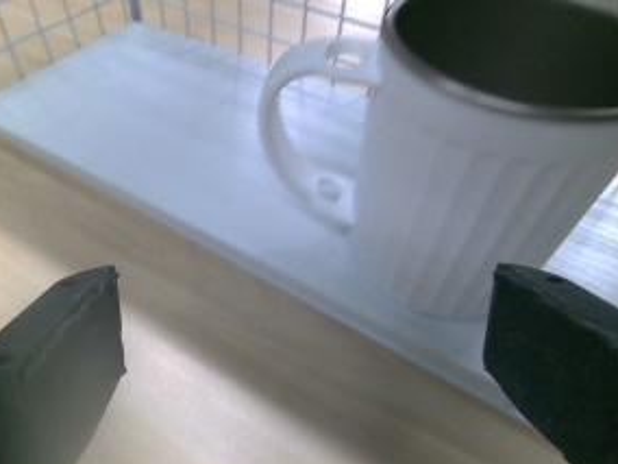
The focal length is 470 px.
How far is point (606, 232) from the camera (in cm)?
23.0
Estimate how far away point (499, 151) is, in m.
0.129
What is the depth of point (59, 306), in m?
0.080
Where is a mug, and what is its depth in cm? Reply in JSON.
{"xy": [523, 88], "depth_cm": 18.1}
